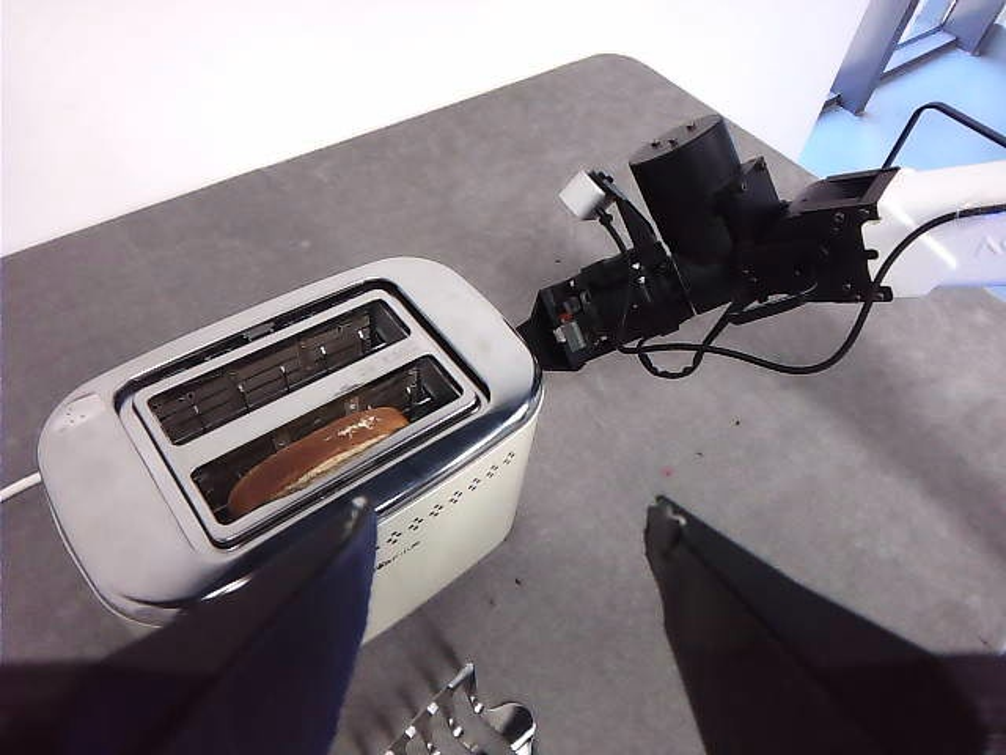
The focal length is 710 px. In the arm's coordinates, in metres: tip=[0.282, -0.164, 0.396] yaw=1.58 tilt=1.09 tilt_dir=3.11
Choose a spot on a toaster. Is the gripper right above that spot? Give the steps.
Toaster: at (456, 491)
Spot straight below the gripper: below the image
Offset right in the image ≈ -0.016 m
Offset up in the image ≈ 0.153 m
Image right, in the arm's axes = (cos(yaw), sin(yaw)) = (cos(1.58), sin(1.58)) = (-0.009, 1.000)
Image up, in the arm's axes = (-sin(yaw), cos(yaw)) = (-1.000, -0.009)
Move = offset right × image right + offset up × image up = -0.016 × (-0.009, 1.000) + 0.153 × (-1.000, -0.009) = (-0.153, -0.017) m
Target = tip + move = (0.282, -0.164) + (-0.153, -0.017) = (0.129, -0.181) m
Distance to move = √((-0.153)² + (-0.017)²) = 0.154 m
Lined up (within 0.02 m)? 0.154 ≥ 0.02, so no
